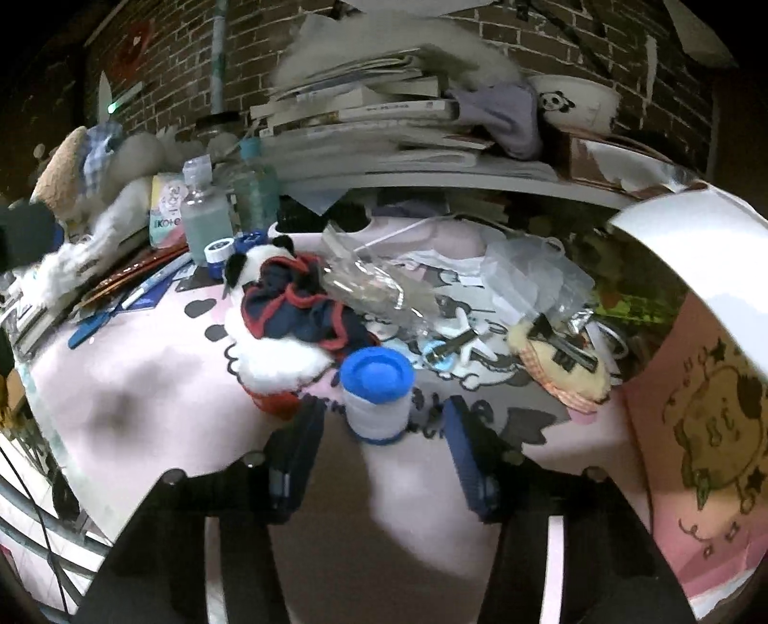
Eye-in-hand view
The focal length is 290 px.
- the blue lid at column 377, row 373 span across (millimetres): 29
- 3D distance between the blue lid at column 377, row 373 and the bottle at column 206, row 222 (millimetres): 217
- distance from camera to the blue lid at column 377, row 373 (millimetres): 118
